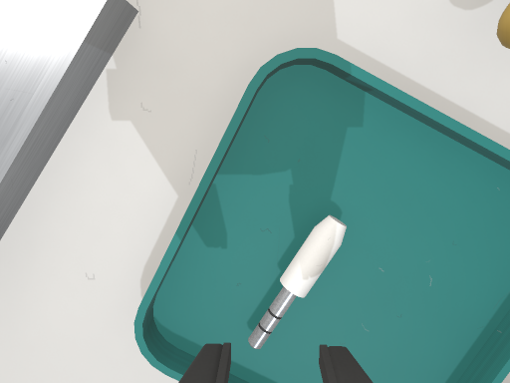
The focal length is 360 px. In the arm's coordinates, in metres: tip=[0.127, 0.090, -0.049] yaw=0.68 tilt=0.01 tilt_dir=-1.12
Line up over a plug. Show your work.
Plug: at (301, 274)
Going straight down, the gripper lands at: (273, 303)
Error right in the picture ≈ 0.011 m
Error up in the picture ≈ 0.015 m
Picture right, in the arm's axes = (cos(yaw), sin(yaw)) = (cos(0.68), sin(0.68)) = (0.778, 0.629)
Picture up, in the arm's axes = (-sin(yaw), cos(yaw)) = (-0.629, 0.778)
Move = error right * picture right + error up * picture up = 0.011 * (0.778, 0.629) + 0.015 * (-0.629, 0.778) = (-0.001, 0.019) m
Target = tip + move = (0.127, 0.090) + (-0.001, 0.019) = (0.126, 0.109) m
Length of the move = sqrt((-0.001)^2 + 0.019^2) = 0.019 m
Lined up already (within 0.02 m)? 0.019 < 0.02, so yes
